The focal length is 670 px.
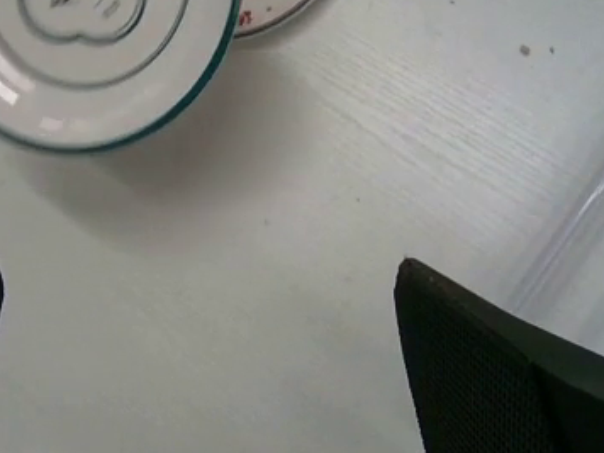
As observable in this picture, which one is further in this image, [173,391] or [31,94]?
[173,391]

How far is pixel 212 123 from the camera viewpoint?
45.8 cm

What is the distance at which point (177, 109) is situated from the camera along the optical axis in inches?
12.70

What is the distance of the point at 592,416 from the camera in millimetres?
75

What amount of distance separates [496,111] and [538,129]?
0.028 metres

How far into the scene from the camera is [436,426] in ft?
0.412

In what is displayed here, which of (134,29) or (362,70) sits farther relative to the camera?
(362,70)

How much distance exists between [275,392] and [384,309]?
0.291ft

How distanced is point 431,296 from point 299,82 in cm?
34.2

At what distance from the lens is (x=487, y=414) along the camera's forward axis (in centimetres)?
10.2

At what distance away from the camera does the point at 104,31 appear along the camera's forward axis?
1.071ft

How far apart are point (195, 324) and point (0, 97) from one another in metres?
0.198

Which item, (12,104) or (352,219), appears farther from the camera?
(352,219)

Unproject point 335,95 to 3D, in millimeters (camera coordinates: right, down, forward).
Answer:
(21, -87, 446)

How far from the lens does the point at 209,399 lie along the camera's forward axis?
444 millimetres

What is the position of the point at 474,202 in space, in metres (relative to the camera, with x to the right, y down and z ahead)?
(0.106, -0.015, 0.428)

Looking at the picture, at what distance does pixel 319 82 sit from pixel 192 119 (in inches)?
3.62

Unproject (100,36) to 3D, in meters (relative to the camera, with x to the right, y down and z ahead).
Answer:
(-0.102, -0.097, 0.325)

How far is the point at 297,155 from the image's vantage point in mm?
447

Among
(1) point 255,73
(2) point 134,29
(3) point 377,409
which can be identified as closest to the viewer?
(2) point 134,29

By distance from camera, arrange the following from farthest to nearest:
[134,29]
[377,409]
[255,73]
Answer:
[255,73], [377,409], [134,29]

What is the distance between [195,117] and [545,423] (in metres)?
0.401

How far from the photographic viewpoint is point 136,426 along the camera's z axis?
450mm
